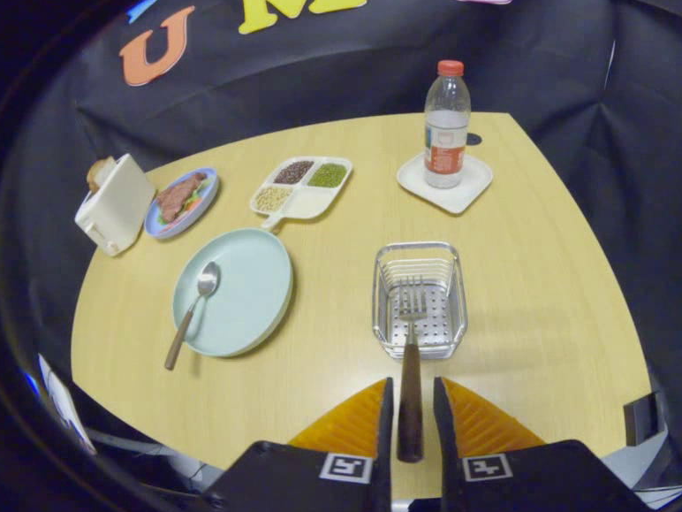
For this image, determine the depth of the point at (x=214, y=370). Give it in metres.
0.323

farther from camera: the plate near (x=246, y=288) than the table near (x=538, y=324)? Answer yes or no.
yes

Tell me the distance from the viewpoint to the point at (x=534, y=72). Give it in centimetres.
47.7

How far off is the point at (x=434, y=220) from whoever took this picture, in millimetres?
373

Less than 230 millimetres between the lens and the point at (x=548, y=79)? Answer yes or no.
no

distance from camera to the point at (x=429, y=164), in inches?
14.8

